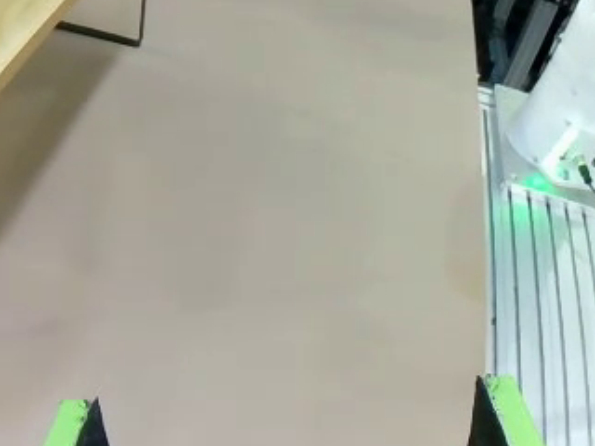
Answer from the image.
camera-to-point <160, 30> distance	74.1 cm
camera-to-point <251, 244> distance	56.4 cm
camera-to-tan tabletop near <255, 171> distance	62.1 cm
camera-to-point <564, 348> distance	75.1 cm
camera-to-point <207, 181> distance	60.1 cm
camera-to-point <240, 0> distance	82.1 cm
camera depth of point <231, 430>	45.0 cm
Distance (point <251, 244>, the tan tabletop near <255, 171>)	8.6 cm
